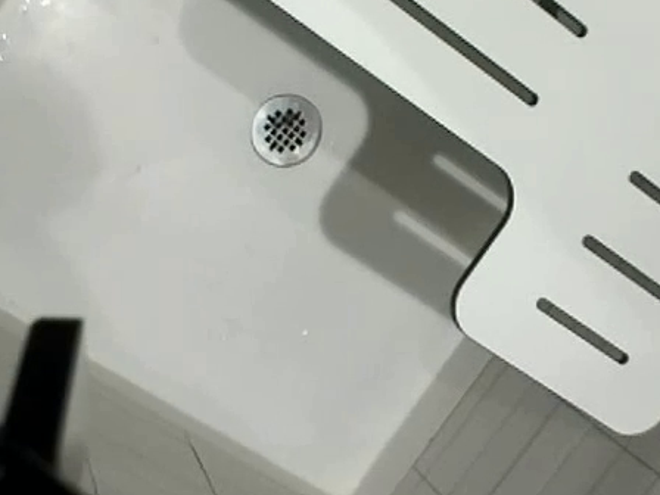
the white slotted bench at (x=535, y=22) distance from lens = 123.5cm
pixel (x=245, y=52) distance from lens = 165.3cm
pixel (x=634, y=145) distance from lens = 133.4cm
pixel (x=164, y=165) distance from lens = 165.6cm
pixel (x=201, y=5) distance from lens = 160.9cm
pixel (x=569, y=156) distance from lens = 130.7cm
